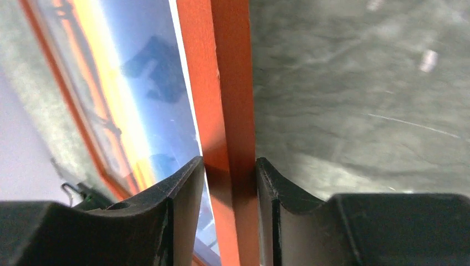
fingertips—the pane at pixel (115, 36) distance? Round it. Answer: 0.16 metres
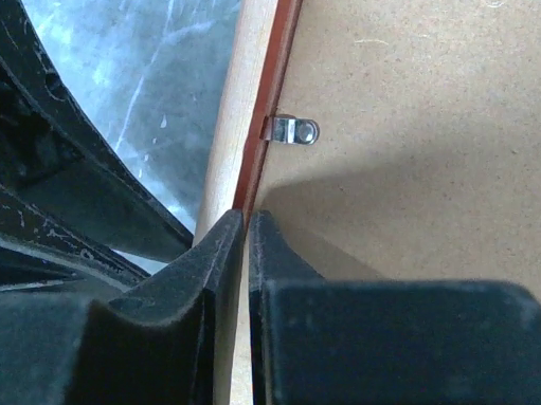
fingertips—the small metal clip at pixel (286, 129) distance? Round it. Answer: 0.03 metres
